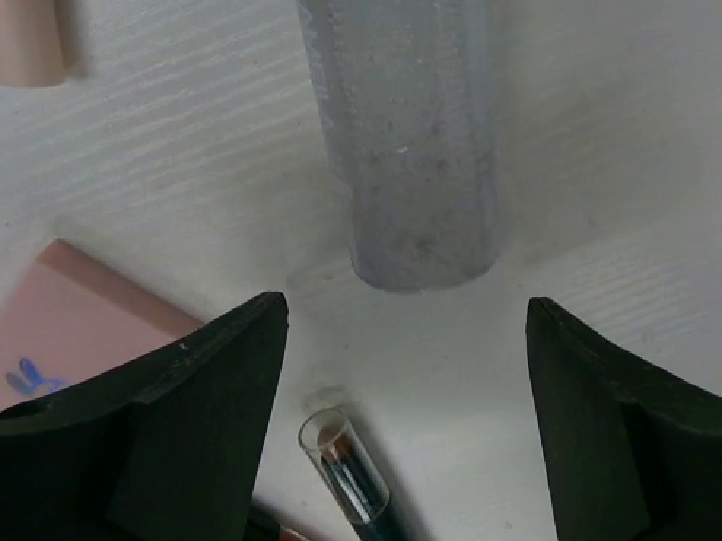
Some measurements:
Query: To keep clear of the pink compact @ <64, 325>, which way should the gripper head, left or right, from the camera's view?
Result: Right.
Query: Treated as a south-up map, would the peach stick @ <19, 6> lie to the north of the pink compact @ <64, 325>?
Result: No.
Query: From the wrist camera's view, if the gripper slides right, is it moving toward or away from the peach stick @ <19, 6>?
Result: Away from.
